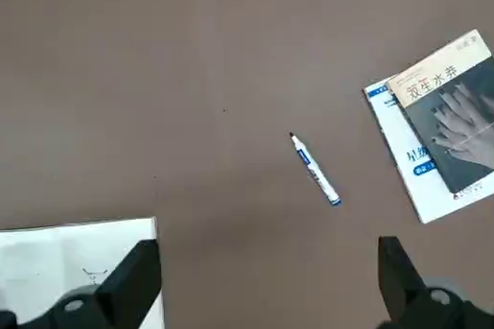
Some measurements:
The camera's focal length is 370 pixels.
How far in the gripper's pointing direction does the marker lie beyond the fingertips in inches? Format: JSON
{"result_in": 17.0}
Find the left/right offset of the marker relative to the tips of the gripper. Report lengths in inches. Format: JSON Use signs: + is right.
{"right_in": 1.6}
